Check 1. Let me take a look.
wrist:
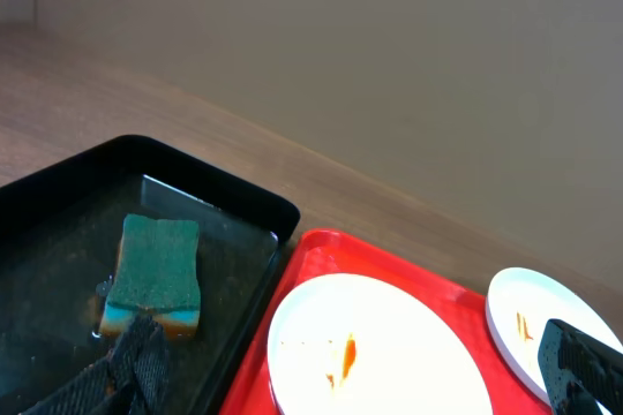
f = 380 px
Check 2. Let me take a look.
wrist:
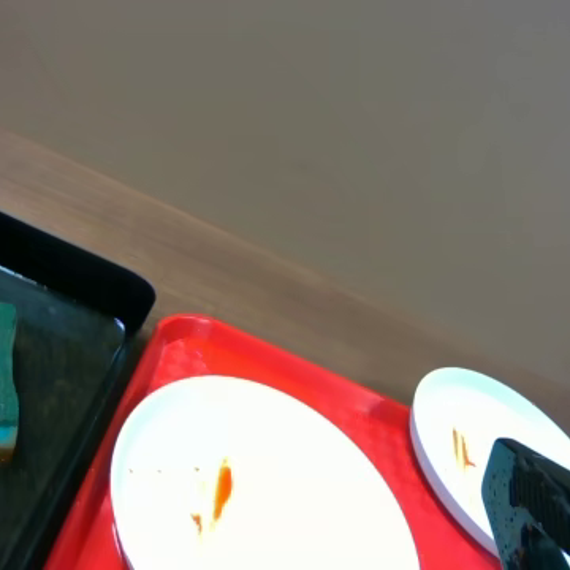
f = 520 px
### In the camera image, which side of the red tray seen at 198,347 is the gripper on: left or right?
right

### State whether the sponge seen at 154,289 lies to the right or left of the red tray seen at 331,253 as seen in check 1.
left

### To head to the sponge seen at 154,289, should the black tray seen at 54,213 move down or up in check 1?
down

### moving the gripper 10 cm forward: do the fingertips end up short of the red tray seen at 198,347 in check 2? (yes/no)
Yes

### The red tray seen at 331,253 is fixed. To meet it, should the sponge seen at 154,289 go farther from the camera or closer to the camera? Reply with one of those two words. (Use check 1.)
farther

